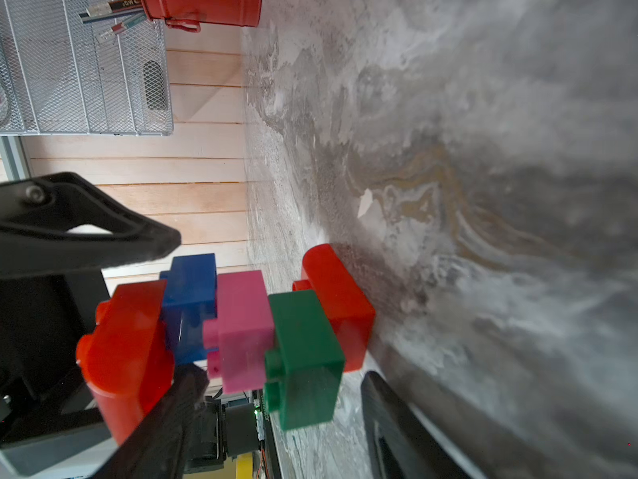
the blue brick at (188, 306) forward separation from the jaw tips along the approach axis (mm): 12
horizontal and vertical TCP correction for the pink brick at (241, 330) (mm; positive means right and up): -13, 24
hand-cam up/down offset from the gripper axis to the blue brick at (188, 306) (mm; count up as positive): 24
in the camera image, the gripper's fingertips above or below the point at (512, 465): above
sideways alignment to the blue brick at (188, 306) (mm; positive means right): -34
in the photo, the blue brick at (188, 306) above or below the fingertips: above
